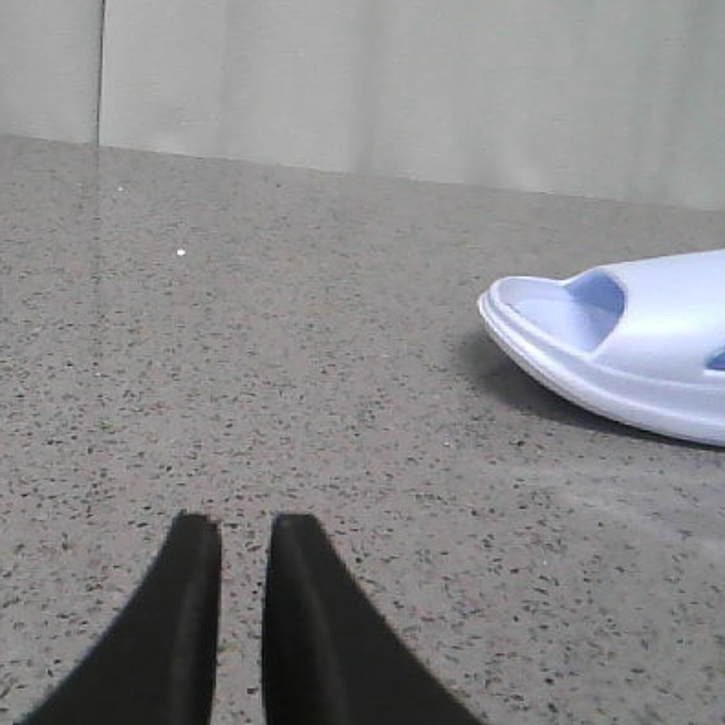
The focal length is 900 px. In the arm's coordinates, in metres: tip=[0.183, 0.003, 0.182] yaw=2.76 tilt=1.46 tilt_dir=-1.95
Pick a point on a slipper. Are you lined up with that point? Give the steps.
Slipper: at (687, 348)
Spot straight below the gripper: below the image
Gap right in the image ~ 0.157 m
Gap up in the image ~ 0.185 m
Image right, in the arm's axes = (cos(yaw), sin(yaw)) = (cos(2.76), sin(2.76)) = (-0.928, 0.372)
Image up, in the arm's axes = (-sin(yaw), cos(yaw)) = (-0.372, -0.928)
Move = gap right * image right + gap up * image up = 0.157 * (-0.928, 0.372) + 0.185 * (-0.372, -0.928) = (-0.215, -0.113) m
Goal = tip + move = (0.183, 0.003) + (-0.215, -0.113) = (-0.032, -0.110) m
Length of the move = sqrt((-0.215)**2 + (-0.113)**2) = 0.243 m
Lined up (within 0.02 m)? 0.243 >= 0.02, so no
